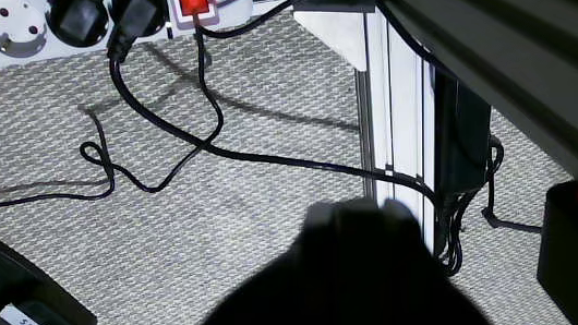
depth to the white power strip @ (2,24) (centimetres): 51.0
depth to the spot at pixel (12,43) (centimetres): 51.9
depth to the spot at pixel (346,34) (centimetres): 56.5
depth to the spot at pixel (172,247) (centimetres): 66.4
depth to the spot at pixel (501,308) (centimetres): 79.6
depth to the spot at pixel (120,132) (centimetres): 60.9
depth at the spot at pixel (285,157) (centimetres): 63.6
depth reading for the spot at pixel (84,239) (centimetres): 64.6
